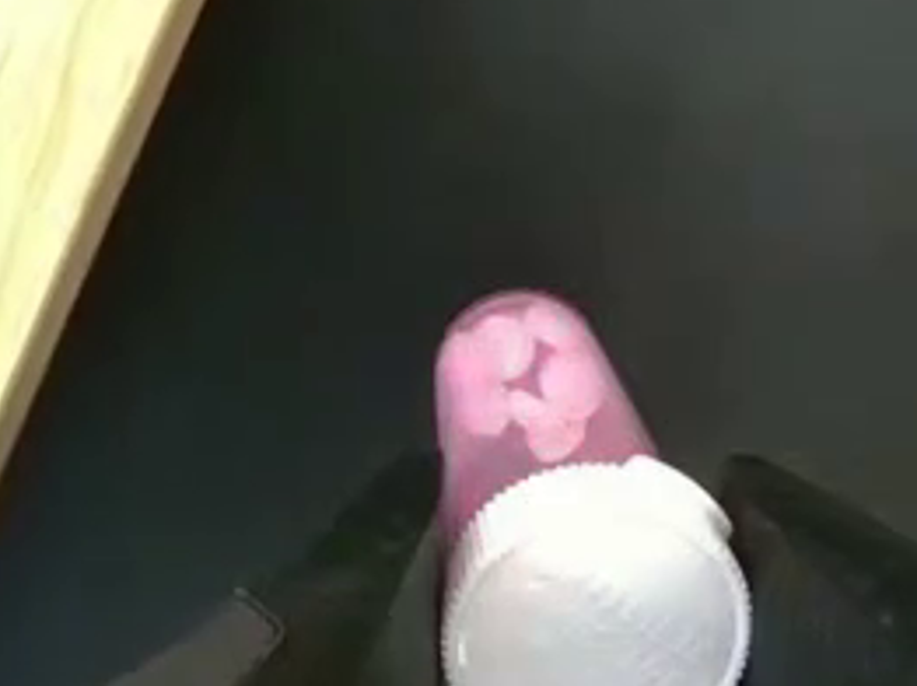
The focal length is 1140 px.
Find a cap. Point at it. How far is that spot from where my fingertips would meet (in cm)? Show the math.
Where the fingertips would meet: pixel (587, 504), depth ≈ 11.0 cm
Cap: pixel (600, 607), depth ≈ 8.8 cm
Forward = object depth - fingertip depth = 8.8 - 11.0 = -2.2 cm
Right of the fingertips ≈ -0.1 cm
Down from the fingertips ≈ 0.4 cm
Total distance = √(forward² + right² + down²) = √((-2.2)² + (-0.1)² + 0.4²) = 2.2 cm
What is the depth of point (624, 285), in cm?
15.1
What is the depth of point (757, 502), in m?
0.093
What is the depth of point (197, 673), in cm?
6.5
